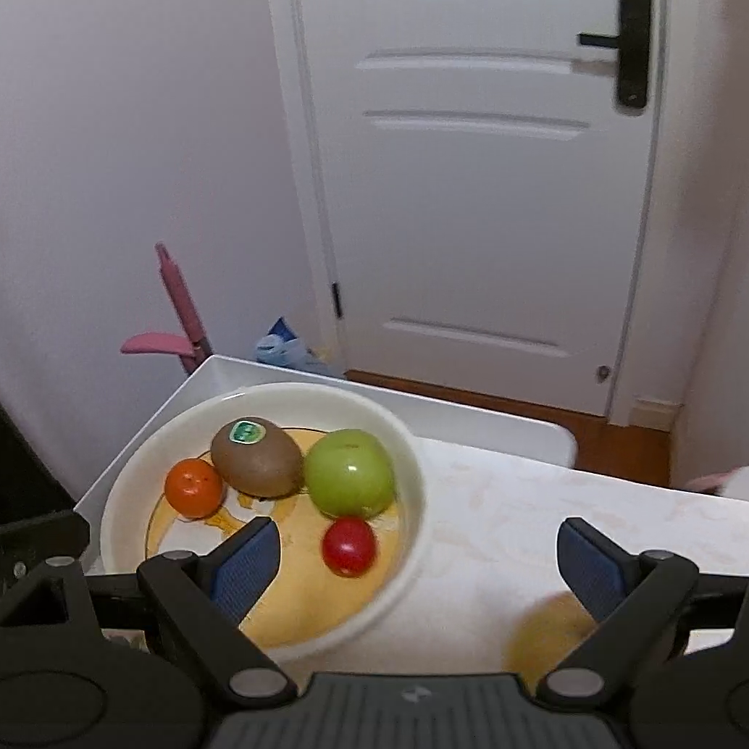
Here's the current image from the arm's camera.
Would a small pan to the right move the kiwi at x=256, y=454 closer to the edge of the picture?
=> yes
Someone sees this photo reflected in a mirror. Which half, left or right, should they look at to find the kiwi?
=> right
